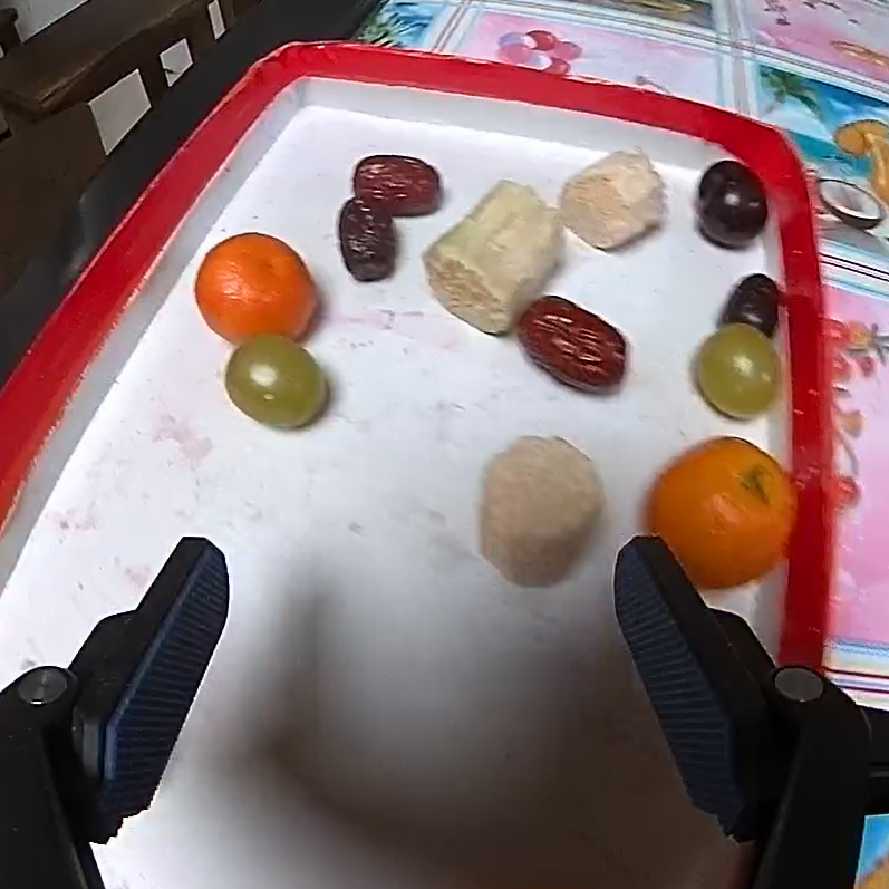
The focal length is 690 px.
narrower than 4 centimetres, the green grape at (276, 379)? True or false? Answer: true
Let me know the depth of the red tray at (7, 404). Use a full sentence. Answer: The distance from the camera to the red tray at (7, 404) comes out to 16.0 centimetres.
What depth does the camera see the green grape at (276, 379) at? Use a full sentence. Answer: Measured from the camera, the green grape at (276, 379) is 17.2 centimetres away.
